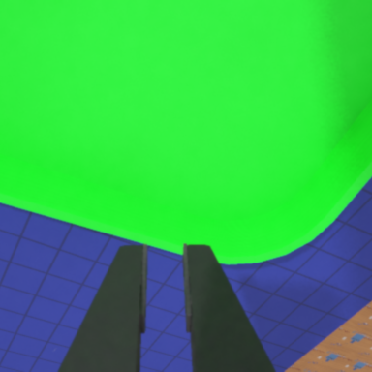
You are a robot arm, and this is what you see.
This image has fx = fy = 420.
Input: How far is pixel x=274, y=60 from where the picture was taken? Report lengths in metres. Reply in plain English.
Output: Judging by eye, pixel x=274, y=60 is 0.205 metres from the camera.
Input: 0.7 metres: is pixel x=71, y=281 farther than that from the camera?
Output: No.
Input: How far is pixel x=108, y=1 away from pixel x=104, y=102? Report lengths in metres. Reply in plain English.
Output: As the crow flies, pixel x=108, y=1 to pixel x=104, y=102 is 0.048 metres.
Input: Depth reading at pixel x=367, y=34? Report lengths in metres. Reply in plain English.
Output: Pixel x=367, y=34 appears at a camera distance of 0.200 metres.
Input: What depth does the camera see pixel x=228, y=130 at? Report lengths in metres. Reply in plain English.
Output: Seen from the camera, pixel x=228, y=130 lies at a depth of 0.226 metres.
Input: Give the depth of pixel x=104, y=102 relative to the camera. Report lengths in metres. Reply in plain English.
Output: The photo places pixel x=104, y=102 at a depth of 0.212 metres.
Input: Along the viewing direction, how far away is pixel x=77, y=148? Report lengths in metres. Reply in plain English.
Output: The depth at pixel x=77, y=148 is 0.227 metres.
